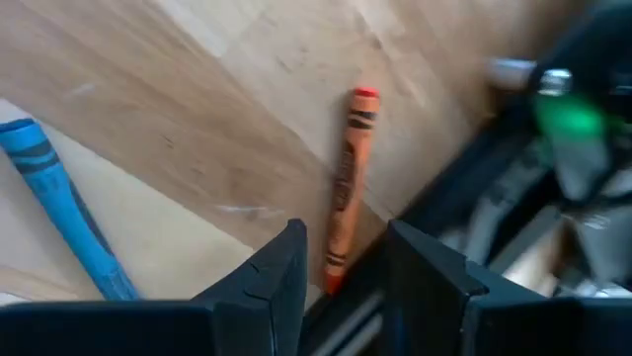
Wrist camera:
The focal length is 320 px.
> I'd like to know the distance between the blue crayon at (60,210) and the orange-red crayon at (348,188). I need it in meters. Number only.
0.095
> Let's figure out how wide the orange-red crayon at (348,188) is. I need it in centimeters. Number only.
1.3
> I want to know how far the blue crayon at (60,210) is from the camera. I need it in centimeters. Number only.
9.2
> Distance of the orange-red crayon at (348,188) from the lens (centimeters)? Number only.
13.1
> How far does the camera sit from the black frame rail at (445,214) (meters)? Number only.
0.143
